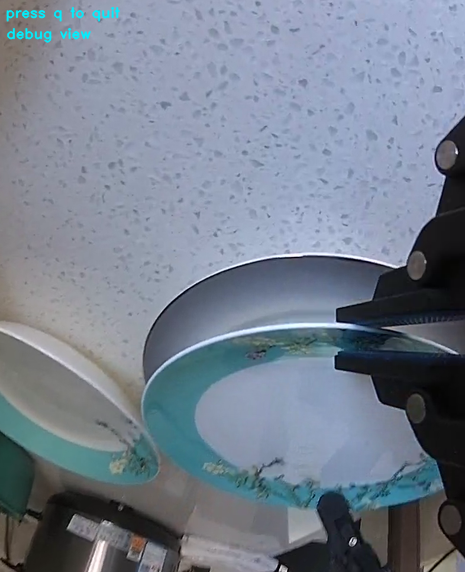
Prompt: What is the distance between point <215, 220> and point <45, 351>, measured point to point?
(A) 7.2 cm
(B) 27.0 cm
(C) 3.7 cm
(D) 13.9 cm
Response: D

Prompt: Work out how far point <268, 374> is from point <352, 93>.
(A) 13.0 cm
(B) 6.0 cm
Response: A

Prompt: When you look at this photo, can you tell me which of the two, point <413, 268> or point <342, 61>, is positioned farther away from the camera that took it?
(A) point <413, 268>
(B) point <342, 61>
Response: B

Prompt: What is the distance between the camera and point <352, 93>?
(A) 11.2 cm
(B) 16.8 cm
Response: A

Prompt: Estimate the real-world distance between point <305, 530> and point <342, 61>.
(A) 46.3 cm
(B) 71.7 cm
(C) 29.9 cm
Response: A

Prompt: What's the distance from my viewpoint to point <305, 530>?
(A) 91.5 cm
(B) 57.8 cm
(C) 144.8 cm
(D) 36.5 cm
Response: D

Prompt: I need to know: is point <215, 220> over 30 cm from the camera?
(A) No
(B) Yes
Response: A

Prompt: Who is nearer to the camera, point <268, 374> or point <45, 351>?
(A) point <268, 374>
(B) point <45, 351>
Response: A

